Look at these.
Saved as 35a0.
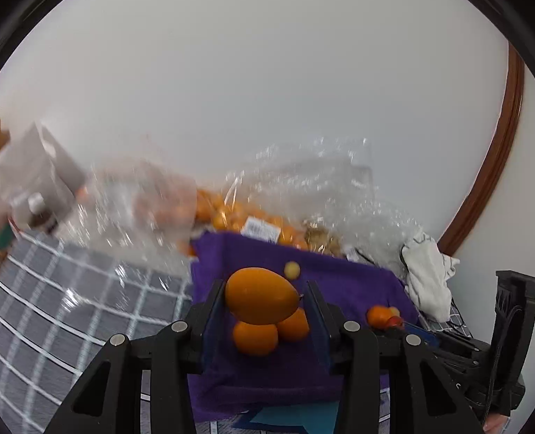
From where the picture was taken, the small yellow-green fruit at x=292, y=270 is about 0.29 m away.
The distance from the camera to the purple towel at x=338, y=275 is 0.33 m.
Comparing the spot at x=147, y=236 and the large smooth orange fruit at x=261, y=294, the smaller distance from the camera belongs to the large smooth orange fruit at x=261, y=294.
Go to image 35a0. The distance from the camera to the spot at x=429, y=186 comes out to 0.45 m.
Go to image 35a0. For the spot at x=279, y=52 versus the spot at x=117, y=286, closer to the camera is the spot at x=117, y=286.
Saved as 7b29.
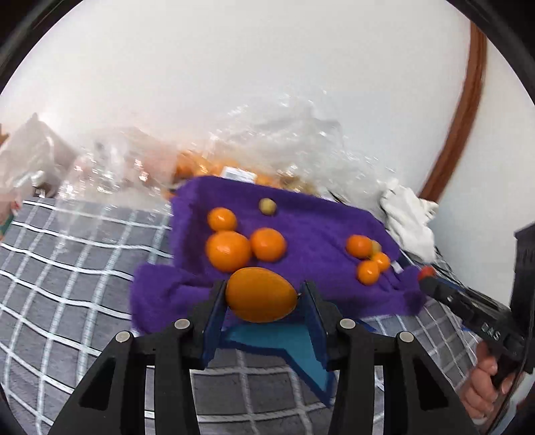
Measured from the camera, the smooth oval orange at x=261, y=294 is 0.10 m away.
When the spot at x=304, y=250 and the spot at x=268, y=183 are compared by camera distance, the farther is the spot at x=268, y=183.
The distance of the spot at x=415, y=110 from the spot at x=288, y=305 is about 0.62 m.
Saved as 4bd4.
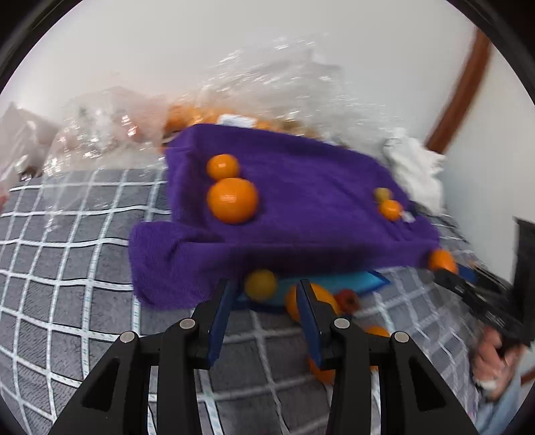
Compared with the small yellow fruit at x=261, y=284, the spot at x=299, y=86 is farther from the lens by 0.18 m.
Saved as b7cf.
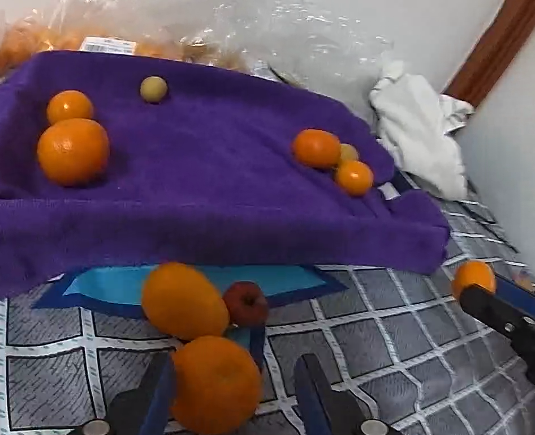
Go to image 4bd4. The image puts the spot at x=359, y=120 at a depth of 0.38 m.
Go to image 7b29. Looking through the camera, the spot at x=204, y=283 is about 0.16 m away.
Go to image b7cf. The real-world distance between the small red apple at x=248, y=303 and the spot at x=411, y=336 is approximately 0.13 m.
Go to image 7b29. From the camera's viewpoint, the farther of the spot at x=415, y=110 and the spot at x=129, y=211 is the spot at x=415, y=110.
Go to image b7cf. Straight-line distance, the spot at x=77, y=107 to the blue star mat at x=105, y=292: 0.13 m.
